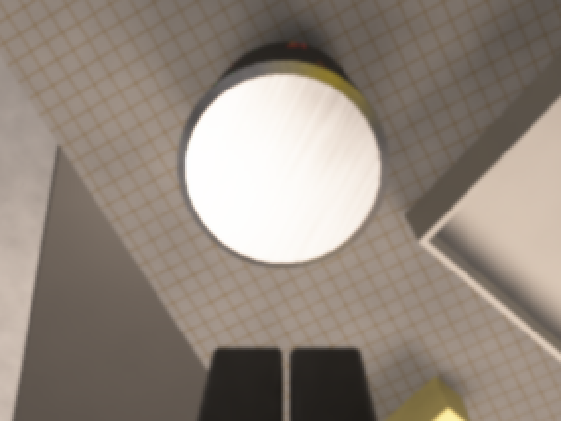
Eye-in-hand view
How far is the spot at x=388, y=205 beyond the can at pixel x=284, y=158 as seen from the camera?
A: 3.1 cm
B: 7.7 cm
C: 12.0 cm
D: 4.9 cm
C
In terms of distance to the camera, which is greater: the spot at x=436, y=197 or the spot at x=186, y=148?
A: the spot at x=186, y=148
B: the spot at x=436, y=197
B
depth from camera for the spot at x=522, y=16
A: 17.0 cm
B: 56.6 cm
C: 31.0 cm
C
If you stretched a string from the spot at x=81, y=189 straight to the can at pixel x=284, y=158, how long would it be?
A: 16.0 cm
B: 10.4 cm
A
